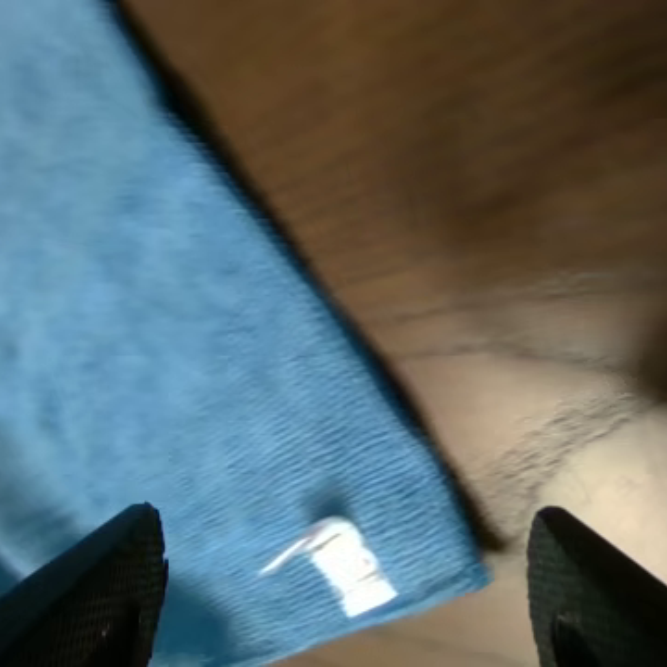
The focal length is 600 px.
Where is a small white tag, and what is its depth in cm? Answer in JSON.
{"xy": [336, 549], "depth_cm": 16.4}
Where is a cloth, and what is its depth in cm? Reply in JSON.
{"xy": [110, 352], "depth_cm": 20.5}
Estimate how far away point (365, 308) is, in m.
0.140
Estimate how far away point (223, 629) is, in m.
0.204
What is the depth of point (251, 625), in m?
0.195
